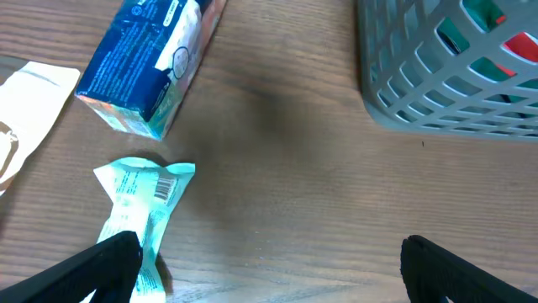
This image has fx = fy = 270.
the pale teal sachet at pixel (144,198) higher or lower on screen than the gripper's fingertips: higher
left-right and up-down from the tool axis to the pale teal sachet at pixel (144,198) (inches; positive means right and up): (-4, -2)
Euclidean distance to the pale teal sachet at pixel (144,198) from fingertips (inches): 6
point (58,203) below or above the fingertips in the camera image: above
